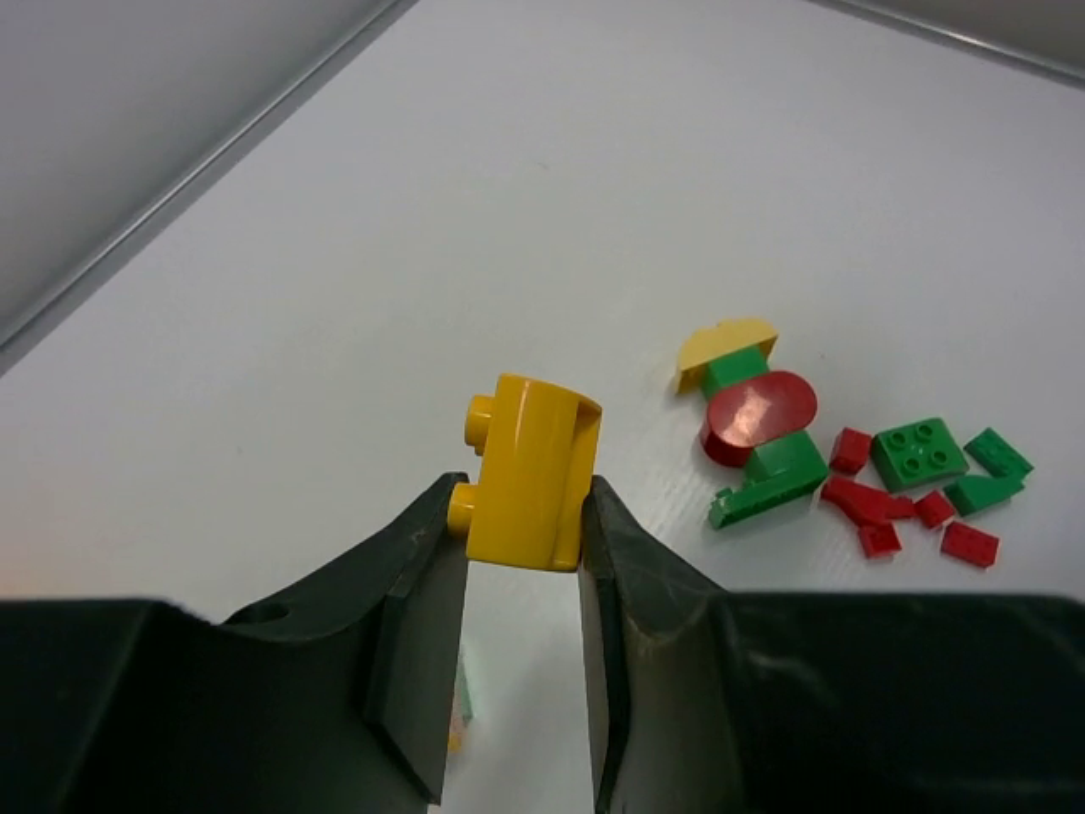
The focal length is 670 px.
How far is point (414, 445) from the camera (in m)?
0.403
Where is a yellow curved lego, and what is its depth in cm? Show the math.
Pixel: (533, 431)
Edge pixels: (509, 565), (537, 383)
Apparent size = sqrt((537 - 509)^2 + (565 - 383)^2) = 184 px
Physical size ≈ 3.2 cm
Distance from the camera = focal length * physical size / apparent size = 670 * 3.2 / 184 = 11.7 cm
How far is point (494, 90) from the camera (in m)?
0.534
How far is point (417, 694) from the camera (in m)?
0.090
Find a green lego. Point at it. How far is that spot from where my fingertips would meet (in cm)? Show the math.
Where the fingertips would meet: at (521, 489), depth ≈ 14.9 cm
Green lego: at (918, 453), depth ≈ 36.1 cm
Ahead = object depth - fingertip depth = 36.1 - 14.9 = 21.2 cm
Right of the fingertips ≈ 20.9 cm
Down from the fingertips ≈ 0.4 cm
Total distance = sqrt(ahead^2 + right^2 + down^2) = sqrt(21.2^2 + 20.9^2 + 0.4^2) = 29.8 cm
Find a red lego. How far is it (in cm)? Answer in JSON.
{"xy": [967, 543], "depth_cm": 34.9}
